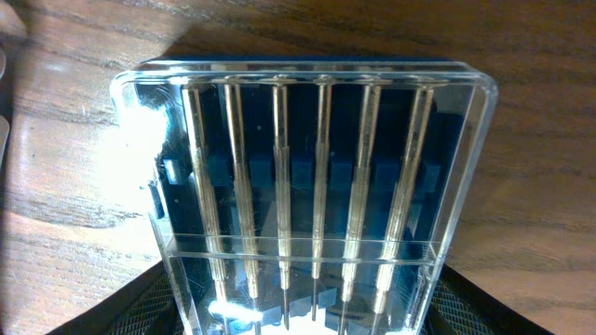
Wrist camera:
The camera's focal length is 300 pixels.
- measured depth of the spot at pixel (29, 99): 7.7 cm.
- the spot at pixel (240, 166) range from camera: 6.4 cm.
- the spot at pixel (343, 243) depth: 7.1 cm.
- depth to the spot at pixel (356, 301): 7.9 cm.
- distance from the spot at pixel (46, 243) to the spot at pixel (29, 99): 5.4 cm.
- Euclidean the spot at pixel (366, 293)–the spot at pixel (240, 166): 4.6 cm.
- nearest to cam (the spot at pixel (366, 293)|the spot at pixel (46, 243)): The spot at pixel (366, 293).
